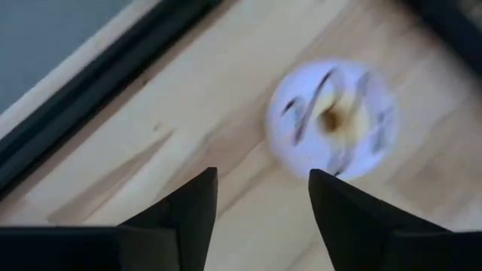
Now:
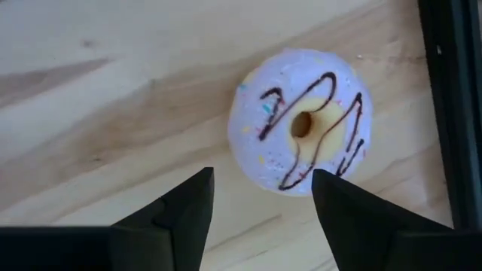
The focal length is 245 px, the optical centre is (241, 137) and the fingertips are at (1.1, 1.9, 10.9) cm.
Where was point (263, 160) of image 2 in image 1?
[304, 160]
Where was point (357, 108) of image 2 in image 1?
[367, 89]
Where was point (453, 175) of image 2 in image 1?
out of view
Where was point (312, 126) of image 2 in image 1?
[336, 121]
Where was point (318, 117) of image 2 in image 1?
[337, 111]
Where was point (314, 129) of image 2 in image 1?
[339, 122]
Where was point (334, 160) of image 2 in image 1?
[366, 139]
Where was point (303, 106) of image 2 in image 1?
[319, 107]
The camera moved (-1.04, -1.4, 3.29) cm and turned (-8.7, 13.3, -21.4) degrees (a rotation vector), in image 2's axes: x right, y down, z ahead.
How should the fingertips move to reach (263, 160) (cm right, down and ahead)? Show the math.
In image 1: (304, 160)
Lens distortion: small
With the camera's turn undone = (304, 160) rotated by (8.7, -13.3, 21.4) degrees = (241, 134)
Disparity in y = 134 - 160 = -26 px
Pixels from centre = 134 - 137 = -3 px
Depth = (focal length · move down - pixels from centre · move ahead) / disparity = (245 · (-1.4) - (-3) · 3.29) / (-26) = (-343 - (-9.87)) / (-26) = -333.13 / (-26) = 12.8 cm
Right of the camera = (x - centre x) · depth / focal length = (263 - 241) · 12.8 / 245 = 1.1 cm
Down from the camera = (y - centre y) · depth / focal length = (160 - 137) · 12.8 / 245 = 1.2 cm
From the fingertips = (right, down, depth) - fingertips = (1.1, 1.2, 12.8) - (1.1, 1.9, 10.9) = (0.0, -0.7, 1.9) cm
Between the fingers? no
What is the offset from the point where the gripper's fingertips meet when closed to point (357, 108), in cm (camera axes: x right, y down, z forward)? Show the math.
In image 1: (367, 89)
Lens distortion: small
With the camera's turn undone = (367, 89) rotated by (8.7, -13.3, 21.4) degrees = (320, 93)
Disparity in x = 320 - 357 = -37 px
Pixels from centre = 320 - 241 = 79 px
Depth = (focal length · move right - pixels from centre · move ahead) / disparity = (245 · (-1.04) - 79 · 3.29) / (-37) = (-254.8 - 259.91) / (-37) = -514.71 / (-37) = 13.9 cm
Right of the camera = (x - centre x) · depth / focal length = (357 - 241) · 13.9 / 245 = 6.6 cm
Down from the camera = (y - centre y) · depth / focal length = (108 - 137) · 13.9 / 245 = -1.6 cm
From the fingertips = (right, down, depth) - fingertips = (6.6, -1.6, 13.9) - (1.1, 1.9, 10.9) = (5.5, -3.5, 3.0) cm
Between the fingers? no
